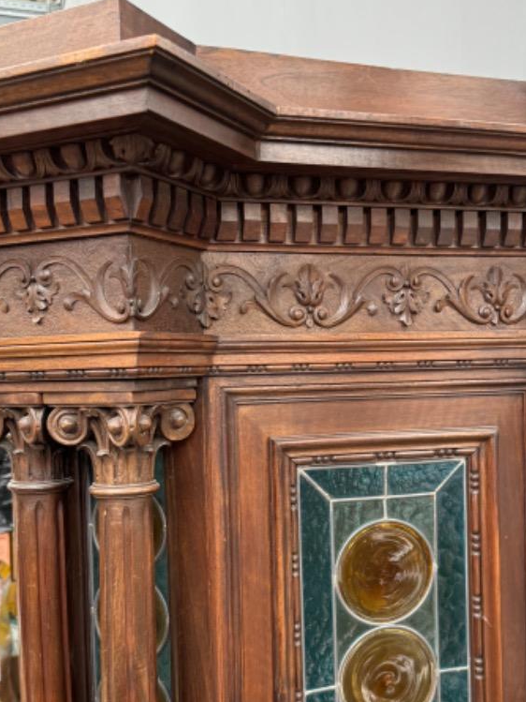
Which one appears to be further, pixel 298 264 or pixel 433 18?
pixel 433 18

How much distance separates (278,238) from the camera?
80 centimetres

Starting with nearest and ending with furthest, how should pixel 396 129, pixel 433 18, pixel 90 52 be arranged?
pixel 90 52, pixel 396 129, pixel 433 18

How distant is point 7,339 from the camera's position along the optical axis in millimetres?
730

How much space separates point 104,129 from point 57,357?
7.6 inches

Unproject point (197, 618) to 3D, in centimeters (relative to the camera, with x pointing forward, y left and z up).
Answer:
(77, 6, -26)

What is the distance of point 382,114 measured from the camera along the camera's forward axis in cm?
76

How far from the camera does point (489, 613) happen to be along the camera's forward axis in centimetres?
85

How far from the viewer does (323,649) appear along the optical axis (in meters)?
0.81

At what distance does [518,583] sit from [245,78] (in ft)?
1.95

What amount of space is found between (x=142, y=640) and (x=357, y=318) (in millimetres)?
373

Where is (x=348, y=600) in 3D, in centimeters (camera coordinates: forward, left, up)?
(82, -9, -26)

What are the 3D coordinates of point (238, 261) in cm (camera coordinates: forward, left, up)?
(79, 2, 8)

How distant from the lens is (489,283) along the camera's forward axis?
2.87 ft

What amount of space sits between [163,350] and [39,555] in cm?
24

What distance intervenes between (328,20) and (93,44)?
39.7 inches

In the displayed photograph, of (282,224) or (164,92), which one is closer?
(164,92)

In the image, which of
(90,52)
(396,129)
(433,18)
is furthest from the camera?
(433,18)

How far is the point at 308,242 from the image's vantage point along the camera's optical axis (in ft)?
2.67

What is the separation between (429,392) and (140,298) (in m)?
0.33

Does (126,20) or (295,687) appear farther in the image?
(295,687)

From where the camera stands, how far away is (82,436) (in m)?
0.71

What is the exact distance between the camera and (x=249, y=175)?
770 mm
